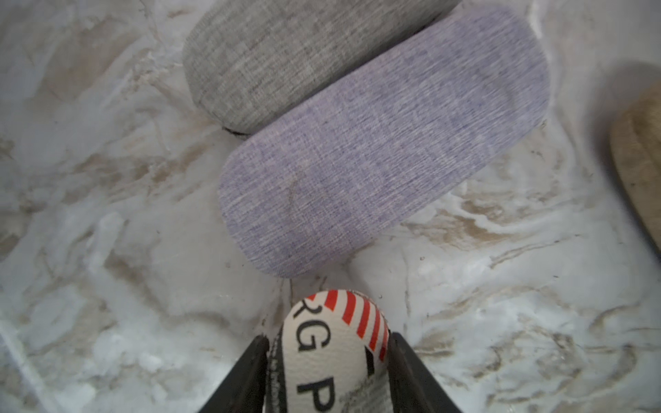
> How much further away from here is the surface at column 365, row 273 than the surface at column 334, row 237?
2.6 cm
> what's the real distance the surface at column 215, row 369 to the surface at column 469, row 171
14.7 cm
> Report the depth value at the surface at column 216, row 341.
11.5 cm
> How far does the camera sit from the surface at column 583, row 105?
13.3 cm
